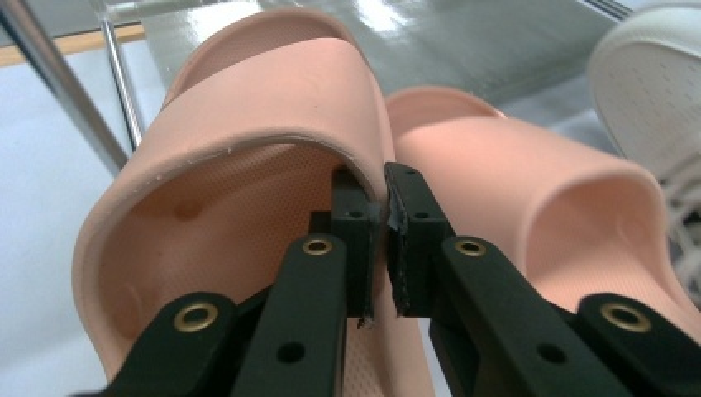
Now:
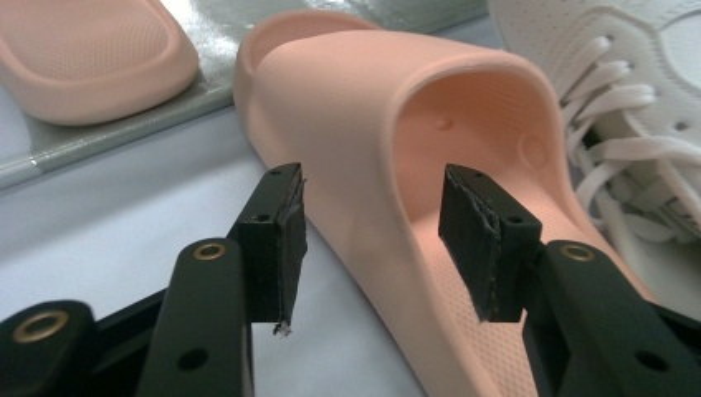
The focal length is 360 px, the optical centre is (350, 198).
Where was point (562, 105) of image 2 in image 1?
[665, 186]
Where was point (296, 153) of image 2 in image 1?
hidden
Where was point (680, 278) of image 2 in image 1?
out of view
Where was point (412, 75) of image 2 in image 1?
[547, 185]
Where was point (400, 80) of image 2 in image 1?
[537, 188]
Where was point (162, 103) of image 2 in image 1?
hidden
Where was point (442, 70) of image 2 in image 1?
[570, 181]
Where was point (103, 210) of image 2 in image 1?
hidden
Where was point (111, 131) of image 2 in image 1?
hidden
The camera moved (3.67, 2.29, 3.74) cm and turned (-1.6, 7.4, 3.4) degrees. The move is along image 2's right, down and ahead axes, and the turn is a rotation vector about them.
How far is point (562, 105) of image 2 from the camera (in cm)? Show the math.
Match in image 1: (665, 186)
Lens distortion: small
With the camera's turn undone = (665, 186) rotated by (1.6, -7.4, -3.4) degrees = (590, 162)
Parallax in y = 162 - 105 = 57 px
Pixels from centre = 162 - 198 = -36 px
Depth = (focal length × move down - pixels from centre × move ahead) / parallax = (360 × 2.29 - (-36) × 3.74) / 57 = (824.4 - (-134.64)) / 57 = 959.04 / 57 = 16.8 cm
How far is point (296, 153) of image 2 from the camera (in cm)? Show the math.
Match in image 1: hidden, so can't triangulate
Depth by eye ≈ 14.5 cm
